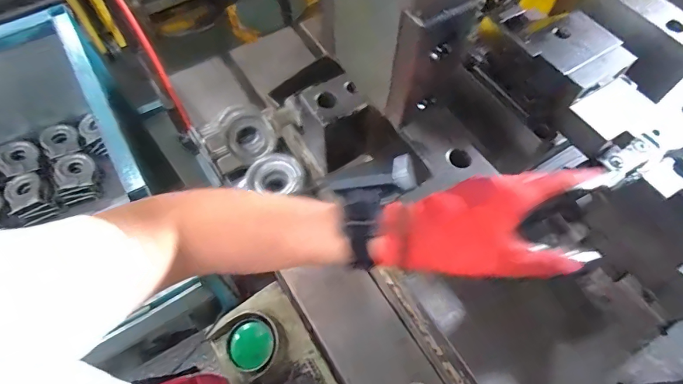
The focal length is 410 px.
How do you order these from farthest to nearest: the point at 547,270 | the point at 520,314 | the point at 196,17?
1. the point at 196,17
2. the point at 520,314
3. the point at 547,270

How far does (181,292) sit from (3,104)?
613 millimetres

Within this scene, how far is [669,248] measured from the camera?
1.543ft

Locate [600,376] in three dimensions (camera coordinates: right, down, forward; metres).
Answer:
(0.278, 0.198, 0.436)

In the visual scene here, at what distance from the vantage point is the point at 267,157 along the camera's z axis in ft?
2.17

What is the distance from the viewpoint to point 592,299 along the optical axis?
0.47 m

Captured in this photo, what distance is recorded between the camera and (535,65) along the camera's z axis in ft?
1.56

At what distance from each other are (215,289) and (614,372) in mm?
873

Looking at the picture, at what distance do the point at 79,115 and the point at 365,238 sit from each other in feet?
3.67

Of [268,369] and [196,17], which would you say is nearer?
[268,369]

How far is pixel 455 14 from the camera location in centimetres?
24.6

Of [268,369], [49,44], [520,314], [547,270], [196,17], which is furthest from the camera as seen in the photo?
[196,17]

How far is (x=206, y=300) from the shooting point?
3.435ft

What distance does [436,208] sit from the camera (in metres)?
0.31

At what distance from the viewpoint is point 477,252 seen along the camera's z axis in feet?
0.94

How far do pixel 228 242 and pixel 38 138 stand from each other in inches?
42.52

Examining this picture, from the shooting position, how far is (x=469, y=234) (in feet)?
0.95

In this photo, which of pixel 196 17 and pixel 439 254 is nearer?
pixel 439 254

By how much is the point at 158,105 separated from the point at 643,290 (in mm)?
1251

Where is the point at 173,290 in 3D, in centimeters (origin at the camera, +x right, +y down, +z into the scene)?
(-42.0, 24.7, 101.5)

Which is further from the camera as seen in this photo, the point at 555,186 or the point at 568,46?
the point at 568,46

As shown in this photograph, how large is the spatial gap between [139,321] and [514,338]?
2.896 ft

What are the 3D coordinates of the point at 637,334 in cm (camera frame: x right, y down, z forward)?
(33.5, 16.2, 46.0)
